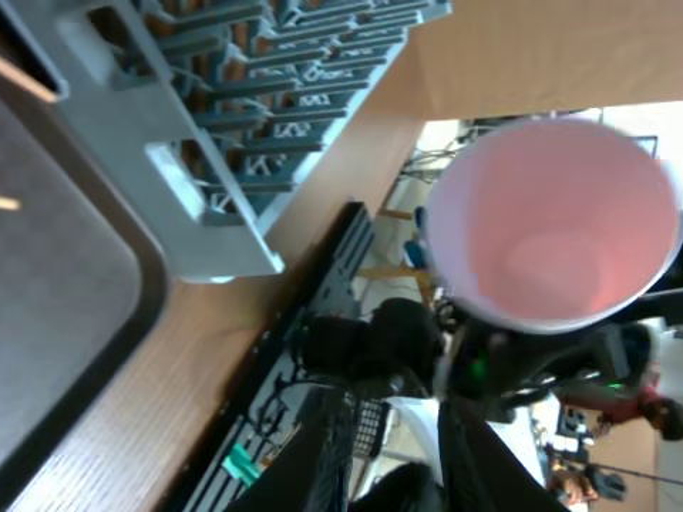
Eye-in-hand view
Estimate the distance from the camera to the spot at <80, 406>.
30.7 cm.
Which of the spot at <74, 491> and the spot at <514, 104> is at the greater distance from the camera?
The spot at <514, 104>.
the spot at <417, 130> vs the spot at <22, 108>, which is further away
The spot at <417, 130>.
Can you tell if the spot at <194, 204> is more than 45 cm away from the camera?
No.
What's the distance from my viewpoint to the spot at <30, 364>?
28.9 cm.
